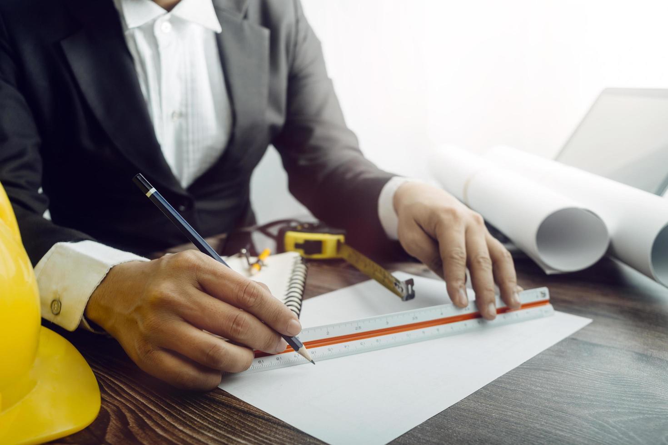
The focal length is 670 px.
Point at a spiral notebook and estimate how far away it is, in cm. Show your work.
Position in the image: (278, 276)
Opposite edges: (228, 257), (303, 288)
Span in the image = sqrt((303 - 228)**2 + (288 - 257)**2) = 81 px
True span ~ 6.8 cm
Distance = focal length * true span / span in the image = 670 * 6.8 / 81 = 56.2 cm
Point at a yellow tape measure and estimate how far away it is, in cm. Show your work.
Position in the image: (337, 248)
Opposite edges: (288, 228), (413, 291)
Span in the image = sqrt((413 - 288)**2 + (291 - 228)**2) = 140 px
True span ~ 13.1 cm
Distance = focal length * true span / span in the image = 670 * 13.1 / 140 = 62.7 cm
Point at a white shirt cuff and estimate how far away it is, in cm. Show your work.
Position in the image: (73, 278)
Opposite edges: (41, 314), (104, 244)
Span in the image = sqrt((104 - 41)**2 + (314 - 244)**2) = 94 px
True span ~ 6.4 cm
Distance = focal length * true span / span in the image = 670 * 6.4 / 94 = 45.6 cm
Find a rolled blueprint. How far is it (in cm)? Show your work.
Position in the image: (524, 211)
Opposite edges: (433, 155), (600, 257)
Span in the image = sqrt((600 - 433)**2 + (257 - 155)**2) = 196 px
True span ~ 18.1 cm
Distance = focal length * true span / span in the image = 670 * 18.1 / 196 = 61.9 cm
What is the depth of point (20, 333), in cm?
34.7
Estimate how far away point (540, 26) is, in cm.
84.5
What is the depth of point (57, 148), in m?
0.650
